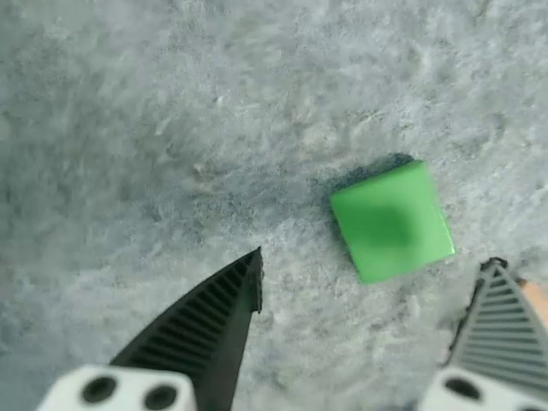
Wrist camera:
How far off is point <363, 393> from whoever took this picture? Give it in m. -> roughly 0.165m
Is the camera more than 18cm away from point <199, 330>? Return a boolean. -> false
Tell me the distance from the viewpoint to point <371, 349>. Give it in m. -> roughly 0.161m
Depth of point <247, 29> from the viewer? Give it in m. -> roughly 0.140m
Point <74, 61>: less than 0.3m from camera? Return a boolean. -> true
